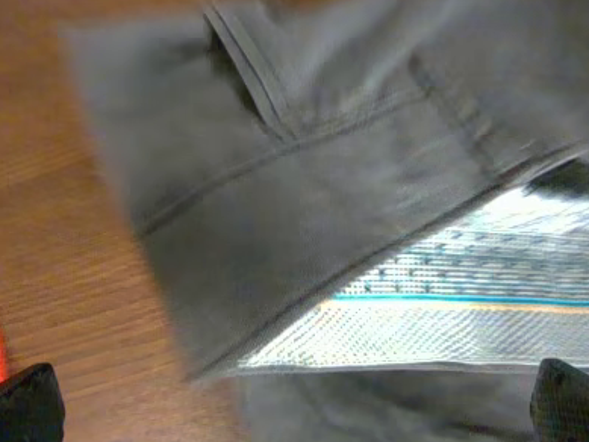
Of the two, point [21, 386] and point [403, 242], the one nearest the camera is point [21, 386].
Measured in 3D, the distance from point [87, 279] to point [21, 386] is 15.5 cm.
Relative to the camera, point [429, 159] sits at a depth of 21.6 cm.
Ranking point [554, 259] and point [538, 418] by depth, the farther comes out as point [554, 259].
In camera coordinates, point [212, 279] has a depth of 22.4 cm.
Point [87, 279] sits 23.0 cm from the camera.
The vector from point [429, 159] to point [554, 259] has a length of 7.1 cm.
